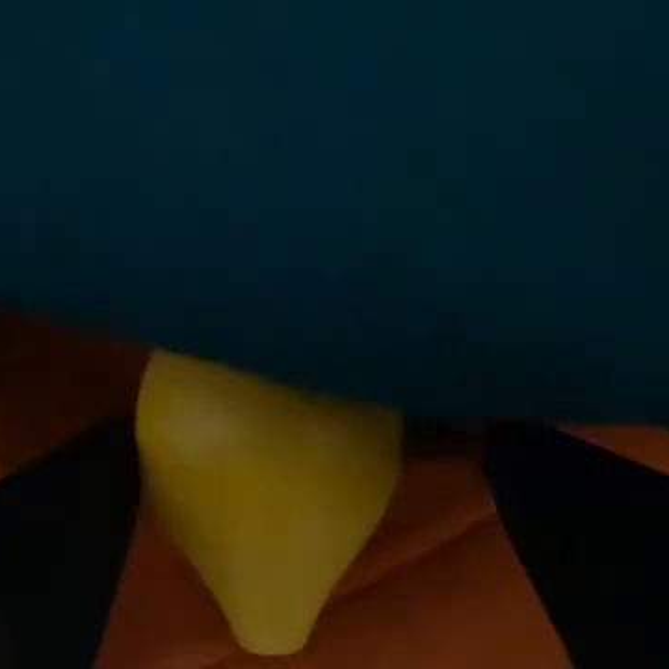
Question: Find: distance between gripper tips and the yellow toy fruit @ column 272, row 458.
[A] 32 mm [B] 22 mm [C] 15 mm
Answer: [A] 32 mm

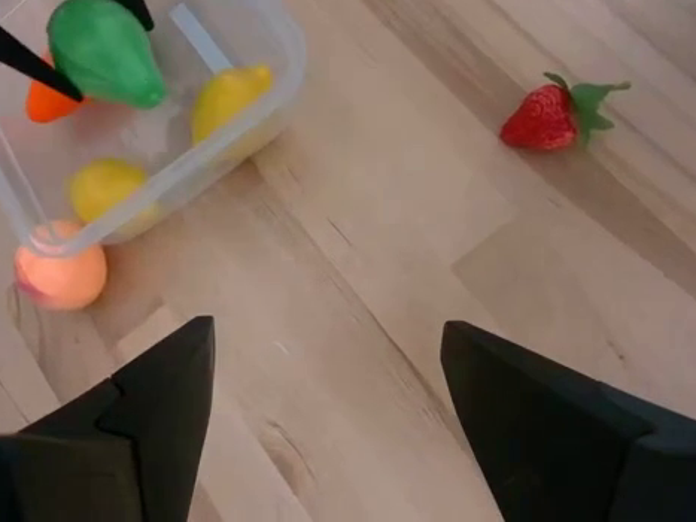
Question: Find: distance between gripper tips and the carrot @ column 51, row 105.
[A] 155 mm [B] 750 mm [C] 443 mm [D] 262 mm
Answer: [D] 262 mm

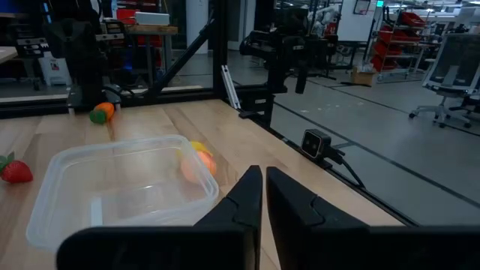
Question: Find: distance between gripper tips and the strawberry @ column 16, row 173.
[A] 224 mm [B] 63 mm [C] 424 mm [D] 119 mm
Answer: [C] 424 mm

